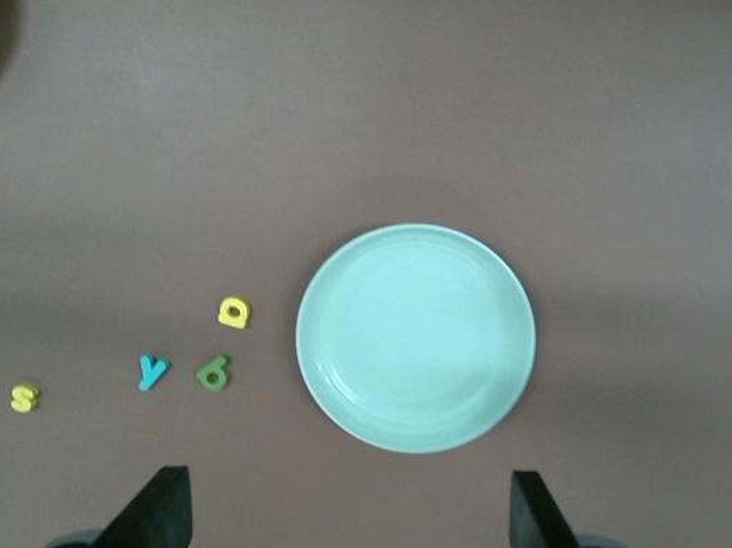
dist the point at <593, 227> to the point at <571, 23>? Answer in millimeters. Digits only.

162

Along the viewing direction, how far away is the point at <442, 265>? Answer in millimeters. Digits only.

456

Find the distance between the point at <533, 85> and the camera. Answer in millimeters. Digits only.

430

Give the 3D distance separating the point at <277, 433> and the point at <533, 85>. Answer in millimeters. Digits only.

375

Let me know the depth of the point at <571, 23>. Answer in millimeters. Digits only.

419

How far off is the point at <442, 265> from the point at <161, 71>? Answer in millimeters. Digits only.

280

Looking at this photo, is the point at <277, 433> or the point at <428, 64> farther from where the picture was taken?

point at <277, 433>

